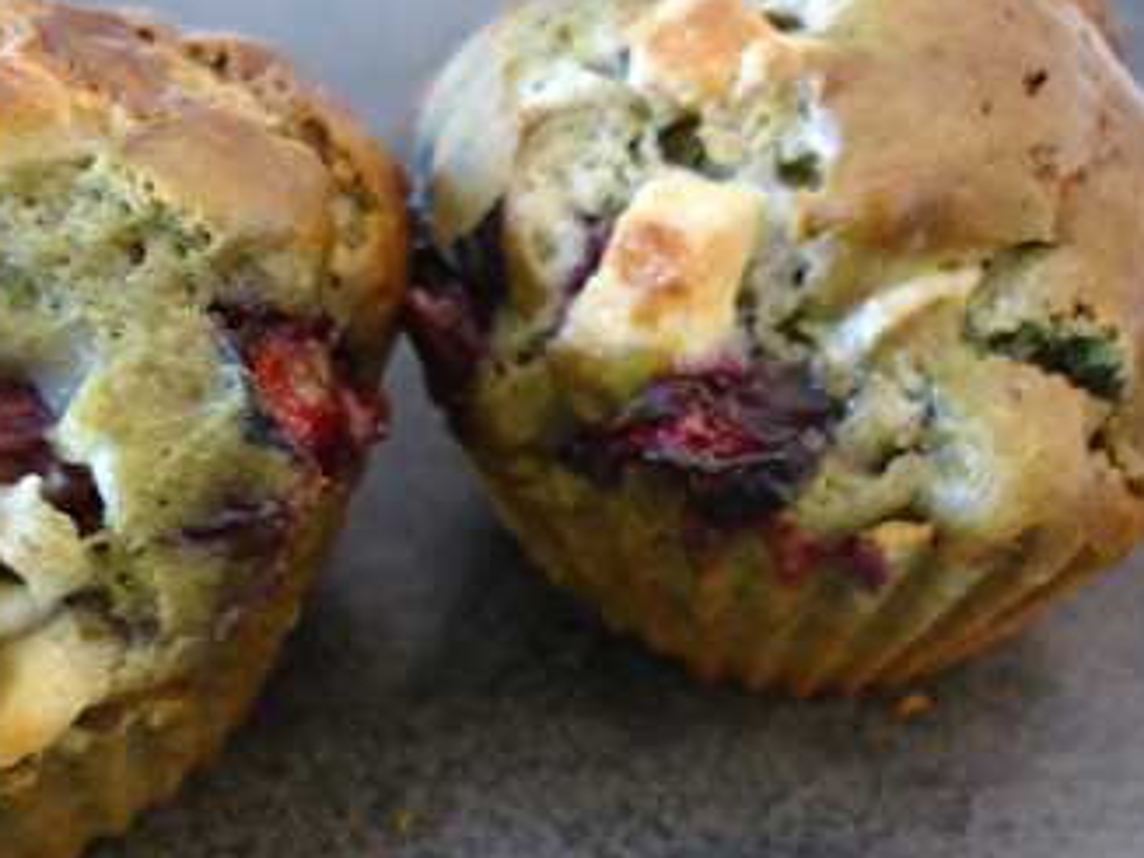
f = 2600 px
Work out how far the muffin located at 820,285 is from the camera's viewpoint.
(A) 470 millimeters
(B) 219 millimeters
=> (B)
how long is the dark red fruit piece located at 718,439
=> 22 millimeters
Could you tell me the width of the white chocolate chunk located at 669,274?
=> 13 millimeters
